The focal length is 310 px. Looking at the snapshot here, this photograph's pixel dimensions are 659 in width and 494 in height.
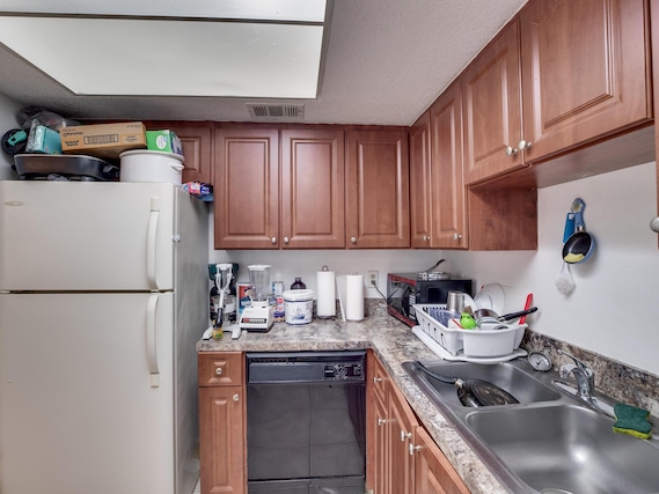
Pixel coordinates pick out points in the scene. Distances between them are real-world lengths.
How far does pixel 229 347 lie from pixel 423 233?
4.16ft

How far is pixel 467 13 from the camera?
107 cm

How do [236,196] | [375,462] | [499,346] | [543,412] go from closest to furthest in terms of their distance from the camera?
[543,412] → [499,346] → [375,462] → [236,196]

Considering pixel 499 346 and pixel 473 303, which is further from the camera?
pixel 473 303

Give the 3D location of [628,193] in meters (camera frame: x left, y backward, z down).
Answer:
(-0.98, -1.03, -0.17)

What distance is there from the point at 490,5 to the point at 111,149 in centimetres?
181

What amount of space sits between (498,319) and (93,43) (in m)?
1.97

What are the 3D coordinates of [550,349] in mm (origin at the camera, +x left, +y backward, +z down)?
(-909, -1283, 425)

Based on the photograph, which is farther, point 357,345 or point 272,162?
point 272,162

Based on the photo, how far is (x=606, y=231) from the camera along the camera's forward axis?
1.10 metres

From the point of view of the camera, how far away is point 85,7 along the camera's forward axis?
37.3 inches

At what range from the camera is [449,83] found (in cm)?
152

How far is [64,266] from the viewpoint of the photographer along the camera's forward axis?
4.52ft

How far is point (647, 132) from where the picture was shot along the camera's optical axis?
729 mm

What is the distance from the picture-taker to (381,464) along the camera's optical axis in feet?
4.59

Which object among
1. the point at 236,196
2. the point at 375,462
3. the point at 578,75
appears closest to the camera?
the point at 578,75

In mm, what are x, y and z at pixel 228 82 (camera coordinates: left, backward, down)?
(476, -1432, -774)

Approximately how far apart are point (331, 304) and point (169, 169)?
126 centimetres

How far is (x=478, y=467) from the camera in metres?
0.69

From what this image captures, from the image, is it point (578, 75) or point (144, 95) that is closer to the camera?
point (578, 75)

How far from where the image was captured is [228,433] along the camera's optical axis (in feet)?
5.07

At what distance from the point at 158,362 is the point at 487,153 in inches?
66.2

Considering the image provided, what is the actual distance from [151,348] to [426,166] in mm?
1725
